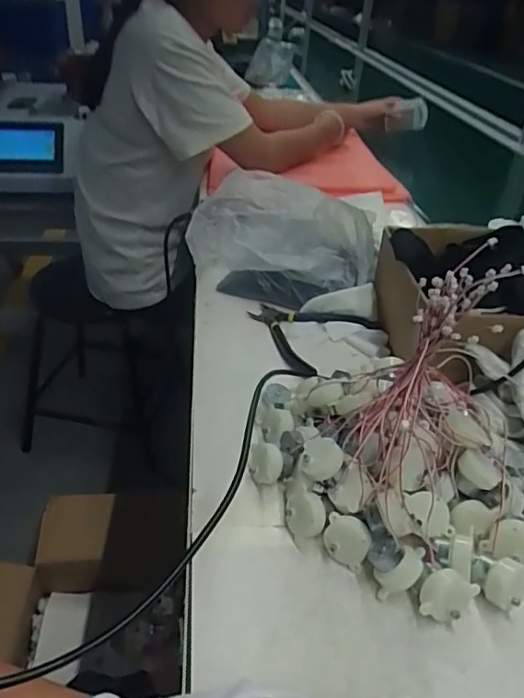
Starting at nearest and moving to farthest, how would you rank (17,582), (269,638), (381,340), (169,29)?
(269,638) → (381,340) → (169,29) → (17,582)

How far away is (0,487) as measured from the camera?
1.375 m

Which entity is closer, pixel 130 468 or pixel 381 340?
pixel 381 340

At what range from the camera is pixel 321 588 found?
0.383m

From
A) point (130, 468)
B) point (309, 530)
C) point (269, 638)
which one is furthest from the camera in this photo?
point (130, 468)

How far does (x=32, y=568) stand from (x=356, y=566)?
789 mm

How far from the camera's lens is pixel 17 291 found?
81.02 inches

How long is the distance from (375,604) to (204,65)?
836mm

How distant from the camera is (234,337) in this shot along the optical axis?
2.097 feet

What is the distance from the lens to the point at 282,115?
117.6cm

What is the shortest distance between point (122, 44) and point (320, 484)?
81.2cm

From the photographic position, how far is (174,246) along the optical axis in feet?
3.638

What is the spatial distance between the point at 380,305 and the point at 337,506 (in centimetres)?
28.3

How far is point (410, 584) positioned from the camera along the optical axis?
1.204 feet

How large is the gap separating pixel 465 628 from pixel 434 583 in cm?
3.3

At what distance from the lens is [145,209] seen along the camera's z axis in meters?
1.046

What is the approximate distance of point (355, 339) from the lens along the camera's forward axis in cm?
63.6

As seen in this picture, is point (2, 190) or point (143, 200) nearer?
point (143, 200)

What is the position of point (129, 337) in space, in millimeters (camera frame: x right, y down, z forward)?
(-305, -27, 1276)

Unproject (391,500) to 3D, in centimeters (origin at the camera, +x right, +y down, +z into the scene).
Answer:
(9.2, 10.8, 39.5)

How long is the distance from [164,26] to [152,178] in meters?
0.243

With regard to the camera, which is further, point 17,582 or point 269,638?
point 17,582

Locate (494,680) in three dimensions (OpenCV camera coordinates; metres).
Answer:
(0.138, 0.198, 0.329)
